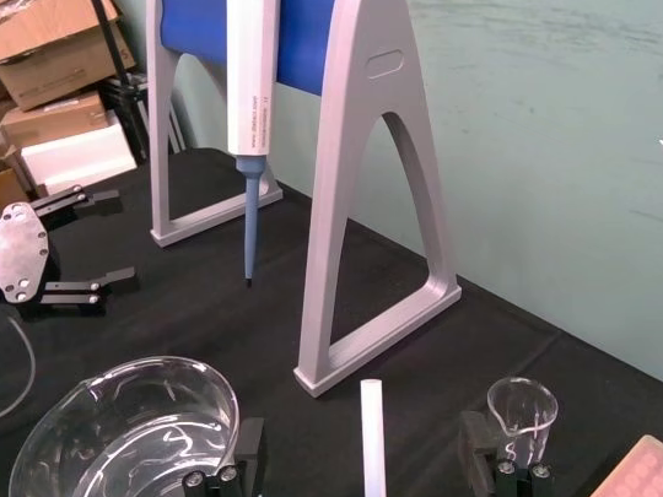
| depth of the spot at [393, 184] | 88 centimeters. |
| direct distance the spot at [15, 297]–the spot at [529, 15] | 59 centimeters. |
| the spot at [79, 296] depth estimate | 31 centimeters. |
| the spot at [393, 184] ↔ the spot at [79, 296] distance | 65 centimeters. |
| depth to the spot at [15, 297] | 30 centimeters. |
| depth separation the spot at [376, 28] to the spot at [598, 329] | 42 centimeters. |
